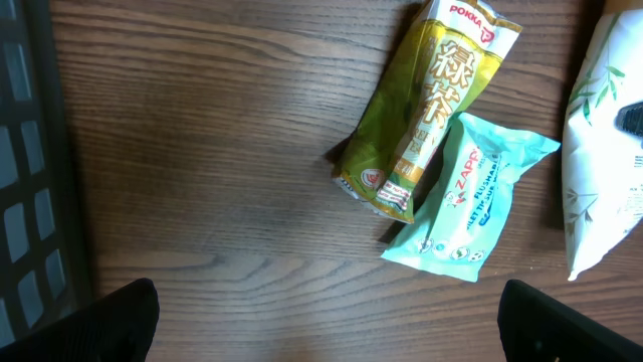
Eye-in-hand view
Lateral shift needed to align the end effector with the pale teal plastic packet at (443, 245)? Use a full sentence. To be in line with the pale teal plastic packet, the fingertips should slide 87 millimetres to the right.
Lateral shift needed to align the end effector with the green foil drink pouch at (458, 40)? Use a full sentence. To be in line with the green foil drink pouch at (458, 40), the fingertips should slide 73 millimetres to the right.
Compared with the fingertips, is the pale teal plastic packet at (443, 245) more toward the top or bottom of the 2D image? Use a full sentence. The pale teal plastic packet at (443, 245) is closer to the top edge than the fingertips.
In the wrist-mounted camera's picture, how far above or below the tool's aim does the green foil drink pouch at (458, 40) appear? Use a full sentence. In the gripper frame, the vertical correction needed to align with the green foil drink pouch at (458, 40) is 64 millimetres up.
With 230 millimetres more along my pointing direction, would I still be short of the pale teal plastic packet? Nope
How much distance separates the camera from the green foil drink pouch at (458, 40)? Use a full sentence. The distance between the camera and the green foil drink pouch at (458, 40) comes out to 172 millimetres.
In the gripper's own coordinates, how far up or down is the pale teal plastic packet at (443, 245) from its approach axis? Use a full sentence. In the gripper frame, the vertical correction needed to align with the pale teal plastic packet at (443, 245) is 71 millimetres down.
